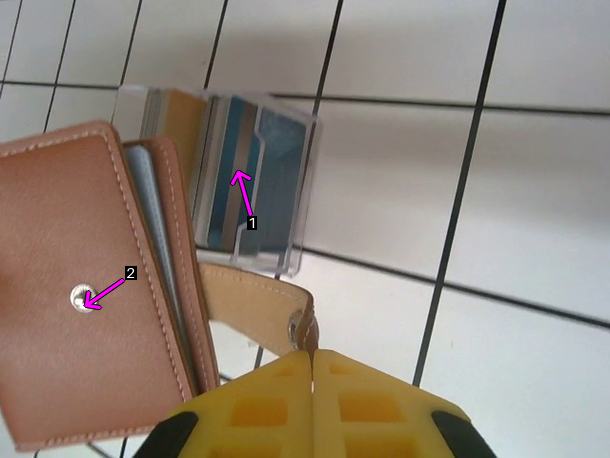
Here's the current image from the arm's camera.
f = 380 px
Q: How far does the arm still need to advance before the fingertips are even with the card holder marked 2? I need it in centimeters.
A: 2.9
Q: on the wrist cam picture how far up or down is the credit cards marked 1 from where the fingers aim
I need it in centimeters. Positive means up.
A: 0.8
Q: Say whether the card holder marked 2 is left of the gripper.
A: Yes
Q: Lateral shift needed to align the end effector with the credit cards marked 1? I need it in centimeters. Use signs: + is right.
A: -4.0
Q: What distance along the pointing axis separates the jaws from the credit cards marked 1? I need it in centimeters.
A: 13.9
